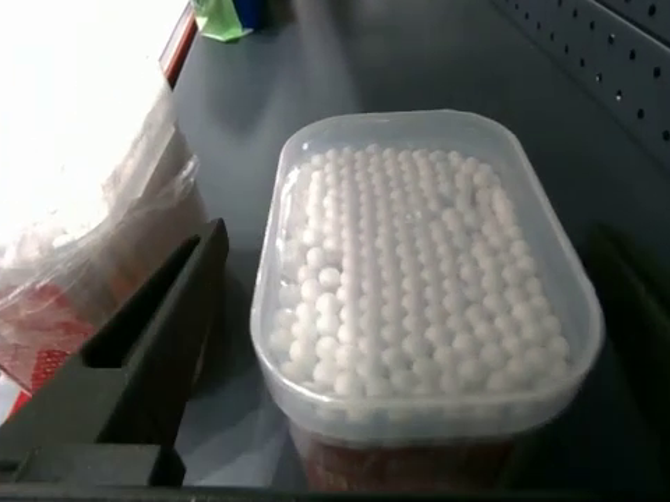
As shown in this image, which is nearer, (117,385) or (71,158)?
(117,385)

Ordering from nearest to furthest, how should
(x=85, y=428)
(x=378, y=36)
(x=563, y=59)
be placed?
(x=85, y=428), (x=563, y=59), (x=378, y=36)

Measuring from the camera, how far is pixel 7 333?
0.405ft

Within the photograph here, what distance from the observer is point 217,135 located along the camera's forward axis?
0.975ft

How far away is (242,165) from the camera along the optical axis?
0.898 ft

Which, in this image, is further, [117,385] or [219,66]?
[219,66]

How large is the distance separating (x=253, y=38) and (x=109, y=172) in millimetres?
332

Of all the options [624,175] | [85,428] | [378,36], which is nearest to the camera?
[85,428]

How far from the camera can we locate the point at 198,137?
296mm

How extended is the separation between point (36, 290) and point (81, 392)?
0.146 feet

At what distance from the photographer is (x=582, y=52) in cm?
31.1

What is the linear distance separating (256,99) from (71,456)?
0.30 meters

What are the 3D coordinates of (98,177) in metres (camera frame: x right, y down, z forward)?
(-0.065, -0.020, 0.132)

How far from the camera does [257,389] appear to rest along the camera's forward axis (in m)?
0.17

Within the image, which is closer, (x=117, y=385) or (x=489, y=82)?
(x=117, y=385)

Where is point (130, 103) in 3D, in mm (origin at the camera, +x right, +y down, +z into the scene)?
(-68, -49, 158)

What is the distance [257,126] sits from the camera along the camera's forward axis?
307 mm

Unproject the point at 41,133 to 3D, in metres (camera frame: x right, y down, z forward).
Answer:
(-0.090, -0.036, 0.147)

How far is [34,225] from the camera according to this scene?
0.12m

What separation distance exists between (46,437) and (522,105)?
328 mm

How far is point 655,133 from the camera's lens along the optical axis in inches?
9.80

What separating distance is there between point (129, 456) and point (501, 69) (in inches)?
14.83

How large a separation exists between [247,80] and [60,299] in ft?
0.91
